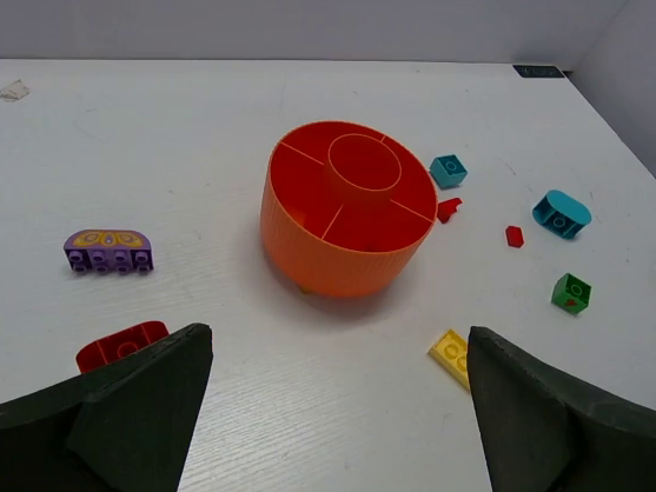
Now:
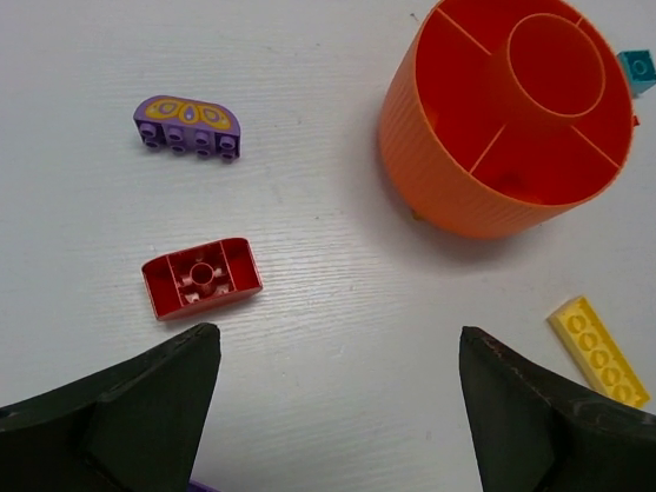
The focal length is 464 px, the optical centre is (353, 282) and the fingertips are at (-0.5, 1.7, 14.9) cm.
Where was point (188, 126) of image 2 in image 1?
[108, 248]
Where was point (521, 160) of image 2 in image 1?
[366, 230]
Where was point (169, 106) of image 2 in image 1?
[92, 236]
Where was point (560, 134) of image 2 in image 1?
[385, 207]
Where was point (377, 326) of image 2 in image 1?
[286, 381]
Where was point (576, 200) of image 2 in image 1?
[407, 245]
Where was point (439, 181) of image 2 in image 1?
[305, 252]
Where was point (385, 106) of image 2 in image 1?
[261, 215]
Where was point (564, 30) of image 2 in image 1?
[367, 141]
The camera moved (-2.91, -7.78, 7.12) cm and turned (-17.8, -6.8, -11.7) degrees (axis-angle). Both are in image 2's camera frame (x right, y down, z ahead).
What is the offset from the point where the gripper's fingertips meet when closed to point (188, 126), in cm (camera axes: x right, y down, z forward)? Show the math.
In image 1: (108, 248)
Lens distortion: small
Corrected for the turn = (108, 248) rotated by (17.8, 6.8, 11.7) degrees = (183, 55)
Shift in y = 55 - 126 = -71 px
Pixels from centre = 55 - 282 = -227 px
Depth = (focal length * move down - pixels from centre * move ahead) / shift = (464 * (-7.78) - (-227) * 7.12) / (-71) = (-3609.92 - (-1616.24)) / (-71) = -1993.68 / (-71) = 28.1 cm
Right of the camera = (x - centre x) * depth / focal length = (188 - 353) * 28.1 / 464 = -10.0 cm
Down from the camera = (y - centre y) * depth / focal length = (126 - 282) * 28.1 / 464 = -9.4 cm
From the fingertips = (right, down, depth) - fingertips = (-10.0, -9.4, 28.1) - (-0.5, 1.7, 14.9) = (-9.5, -11.1, 13.2) cm
Would closing now pinch that exact spot? no
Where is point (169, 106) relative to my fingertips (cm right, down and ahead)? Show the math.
In image 1: (92, 236)
Lens distortion: small
Corrected for the turn = (92, 236) rotated by (17.8, 6.8, 11.7) degrees = (169, 38)
Shift in y = 38 - 106 = -68 px
Pixels from centre = 38 - 282 = -244 px
Depth = (focal length * move down - pixels from centre * move ahead) / shift = (464 * (-7.78) - (-244) * 7.12) / (-68) = (-3609.92 - (-1737.28)) / (-68) = -1872.64 / (-68) = 27.5 cm
Right of the camera ≈ -11.1 cm
Down from the camera ≈ -10.5 cm
From the fingertips = (right, down, depth) - fingertips = (-11.1, -10.5, 27.5) - (-0.5, 1.7, 14.9) = (-10.6, -12.2, 12.6) cm
Would closing now pinch that exact spot? no
